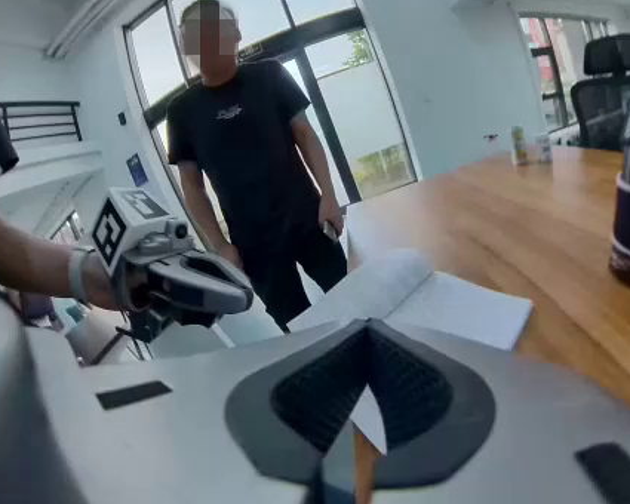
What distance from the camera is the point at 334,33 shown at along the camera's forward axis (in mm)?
2147

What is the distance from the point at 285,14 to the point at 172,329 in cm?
402.5

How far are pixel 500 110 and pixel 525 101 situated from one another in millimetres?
554

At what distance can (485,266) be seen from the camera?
32.9cm

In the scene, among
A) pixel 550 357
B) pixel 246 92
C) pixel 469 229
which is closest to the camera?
pixel 550 357

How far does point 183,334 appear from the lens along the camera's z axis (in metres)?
2.076

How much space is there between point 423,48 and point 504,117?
61.29 inches

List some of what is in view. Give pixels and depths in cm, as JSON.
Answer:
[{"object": "book", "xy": [421, 298], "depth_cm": 34.0}]

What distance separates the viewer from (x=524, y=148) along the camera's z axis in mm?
536

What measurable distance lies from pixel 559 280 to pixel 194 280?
473 millimetres

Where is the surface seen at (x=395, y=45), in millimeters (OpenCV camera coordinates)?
(871, -2538, 1924)

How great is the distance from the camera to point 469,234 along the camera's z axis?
425 mm

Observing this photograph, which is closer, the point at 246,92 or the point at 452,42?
the point at 246,92

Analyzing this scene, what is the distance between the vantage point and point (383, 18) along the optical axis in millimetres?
1777

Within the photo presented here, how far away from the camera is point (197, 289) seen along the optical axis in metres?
0.214

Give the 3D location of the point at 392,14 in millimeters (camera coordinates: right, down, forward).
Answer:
(796, -2931, 1722)

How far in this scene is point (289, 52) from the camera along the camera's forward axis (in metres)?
2.328

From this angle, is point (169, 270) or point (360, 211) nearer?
point (169, 270)
